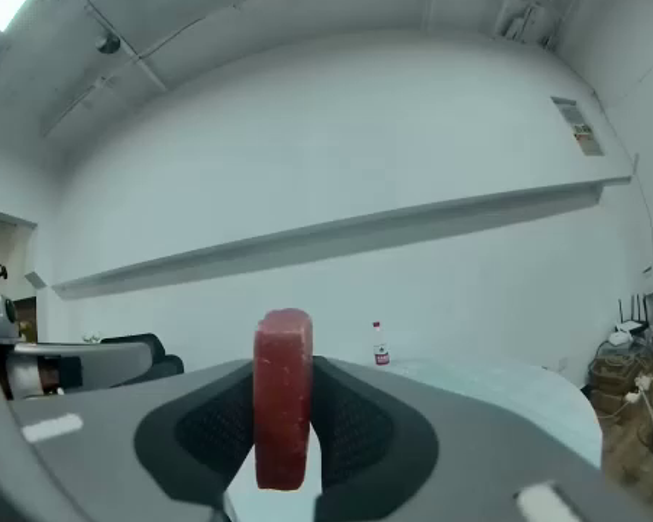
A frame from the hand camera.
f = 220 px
Prompt: Say the depth of the surface at [113, 234]. Report lengths in m.
Response: Approx. 1.212 meters.

Prompt: So how far away from us is the surface at [432, 208] in this picture? Report lengths in m.
Response: Approx. 1.177 meters.

Prompt: Which would the camera see as farther away: the small bottle or the surface at [332, 151]?
Response: The surface at [332, 151].

